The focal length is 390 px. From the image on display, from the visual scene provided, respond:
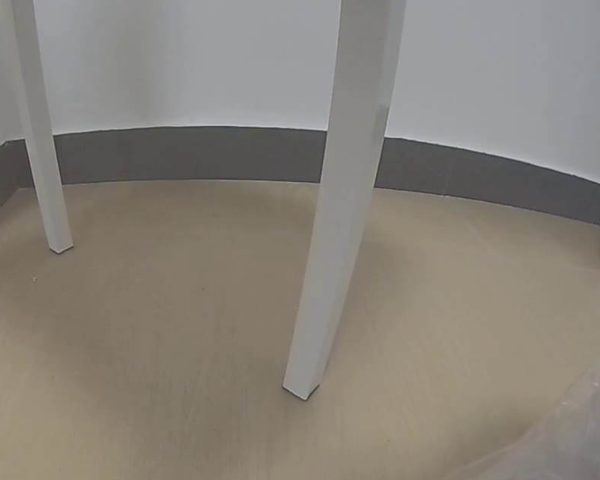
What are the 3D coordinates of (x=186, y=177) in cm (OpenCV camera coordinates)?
(-19.3, -11.7, 69.1)

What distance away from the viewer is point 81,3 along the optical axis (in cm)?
52.4

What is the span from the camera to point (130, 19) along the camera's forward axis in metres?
0.555

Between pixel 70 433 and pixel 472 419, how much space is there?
14.07 inches

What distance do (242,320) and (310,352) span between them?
0.122 m

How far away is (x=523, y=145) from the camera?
2.479 ft

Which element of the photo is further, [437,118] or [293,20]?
[437,118]

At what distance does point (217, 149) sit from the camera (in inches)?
26.65

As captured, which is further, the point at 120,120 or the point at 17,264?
the point at 120,120

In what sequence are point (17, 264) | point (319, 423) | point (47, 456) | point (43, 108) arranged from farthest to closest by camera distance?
point (17, 264) > point (43, 108) > point (319, 423) > point (47, 456)

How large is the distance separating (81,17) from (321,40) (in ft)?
1.192

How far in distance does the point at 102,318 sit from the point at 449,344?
1.224ft

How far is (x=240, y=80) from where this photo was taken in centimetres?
63.5

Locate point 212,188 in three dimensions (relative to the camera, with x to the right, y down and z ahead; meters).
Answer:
(-0.145, -0.091, 0.671)

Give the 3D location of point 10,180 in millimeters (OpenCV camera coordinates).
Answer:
(-503, -139, 598)

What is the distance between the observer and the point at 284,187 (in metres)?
0.705

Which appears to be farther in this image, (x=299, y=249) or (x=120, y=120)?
(x=120, y=120)

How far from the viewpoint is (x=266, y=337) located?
0.381 meters

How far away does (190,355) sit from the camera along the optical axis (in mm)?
343

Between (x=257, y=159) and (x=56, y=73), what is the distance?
0.364 metres

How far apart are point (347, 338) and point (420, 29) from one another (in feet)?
1.705

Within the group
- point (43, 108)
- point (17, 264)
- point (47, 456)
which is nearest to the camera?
point (47, 456)

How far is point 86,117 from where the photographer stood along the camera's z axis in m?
0.611
